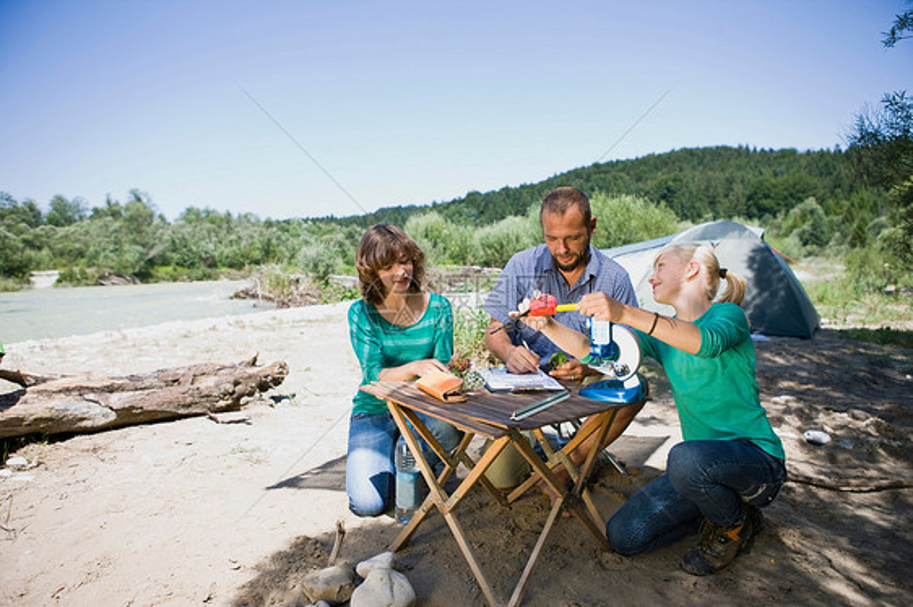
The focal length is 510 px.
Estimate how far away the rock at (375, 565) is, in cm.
215.0
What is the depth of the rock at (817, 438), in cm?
370.3
